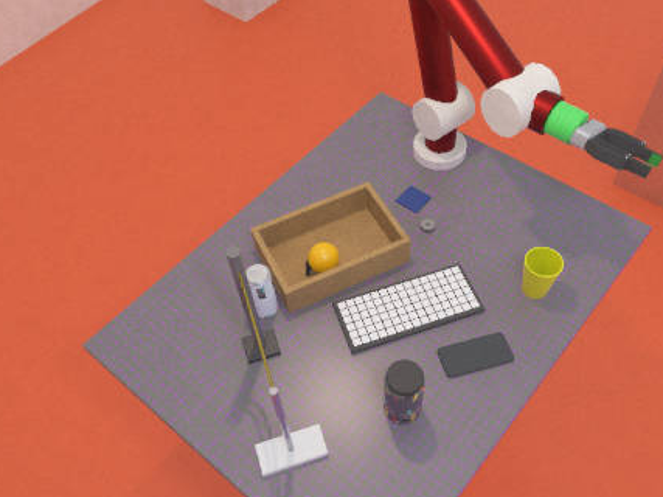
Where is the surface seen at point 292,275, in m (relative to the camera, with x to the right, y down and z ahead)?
(-0.088, 0.062, 1.452)

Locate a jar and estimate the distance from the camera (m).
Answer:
(404, 392), 1.116 m

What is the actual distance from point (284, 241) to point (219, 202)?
54.74 inches

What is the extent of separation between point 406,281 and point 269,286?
307 millimetres

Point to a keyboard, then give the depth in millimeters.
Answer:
(407, 308), 1366 millimeters

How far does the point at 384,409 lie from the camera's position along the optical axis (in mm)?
1237

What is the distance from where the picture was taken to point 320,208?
4.883ft

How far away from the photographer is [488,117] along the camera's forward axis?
1262mm

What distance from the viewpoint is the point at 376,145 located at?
1.70m

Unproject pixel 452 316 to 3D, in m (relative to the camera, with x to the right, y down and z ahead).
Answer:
(0.256, 0.143, 1.351)

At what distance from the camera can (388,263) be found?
1.43 m

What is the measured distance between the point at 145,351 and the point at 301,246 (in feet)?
1.38

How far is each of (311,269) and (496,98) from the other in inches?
21.17

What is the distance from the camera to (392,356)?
1317 millimetres

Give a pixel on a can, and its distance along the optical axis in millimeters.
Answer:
(263, 289), 1304 millimeters

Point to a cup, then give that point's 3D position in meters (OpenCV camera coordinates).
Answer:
[541,264], at (0.451, 0.035, 1.376)

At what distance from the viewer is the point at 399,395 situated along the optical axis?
1124 millimetres

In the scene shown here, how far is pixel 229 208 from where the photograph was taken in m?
2.81
